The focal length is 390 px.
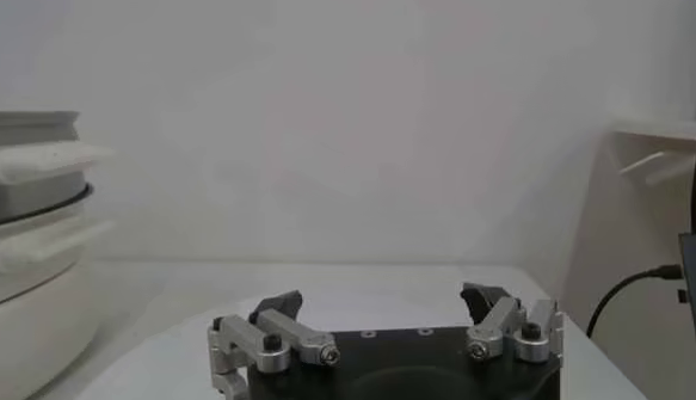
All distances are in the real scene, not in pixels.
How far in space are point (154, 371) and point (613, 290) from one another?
18.65 inches

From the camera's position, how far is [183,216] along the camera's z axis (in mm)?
605

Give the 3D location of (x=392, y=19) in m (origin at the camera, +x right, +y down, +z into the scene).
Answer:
(0.059, -0.241, 0.525)

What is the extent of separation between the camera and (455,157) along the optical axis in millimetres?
565

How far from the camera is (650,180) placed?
0.497m

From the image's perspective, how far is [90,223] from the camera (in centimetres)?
34.4

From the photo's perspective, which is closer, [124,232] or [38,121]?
[38,121]

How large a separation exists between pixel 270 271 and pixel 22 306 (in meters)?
0.305

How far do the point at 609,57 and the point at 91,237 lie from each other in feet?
2.113

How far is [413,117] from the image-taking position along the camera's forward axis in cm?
55.5

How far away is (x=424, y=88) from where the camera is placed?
1.786 feet

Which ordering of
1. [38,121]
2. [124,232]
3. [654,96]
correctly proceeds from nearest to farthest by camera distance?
[38,121]
[654,96]
[124,232]

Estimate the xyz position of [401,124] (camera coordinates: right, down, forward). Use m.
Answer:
(0.077, -0.107, 0.558)

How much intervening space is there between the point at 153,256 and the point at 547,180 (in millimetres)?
611

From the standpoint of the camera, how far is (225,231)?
0.608m

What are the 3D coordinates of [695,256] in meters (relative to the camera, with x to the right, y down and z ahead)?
(0.324, 0.052, 0.351)

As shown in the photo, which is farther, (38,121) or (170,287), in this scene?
(170,287)

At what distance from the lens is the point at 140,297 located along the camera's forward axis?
1.633ft

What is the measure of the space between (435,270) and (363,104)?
0.264m

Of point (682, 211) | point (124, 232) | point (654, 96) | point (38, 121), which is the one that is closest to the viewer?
point (38, 121)

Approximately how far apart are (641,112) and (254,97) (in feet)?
1.788

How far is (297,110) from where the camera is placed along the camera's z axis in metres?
0.559
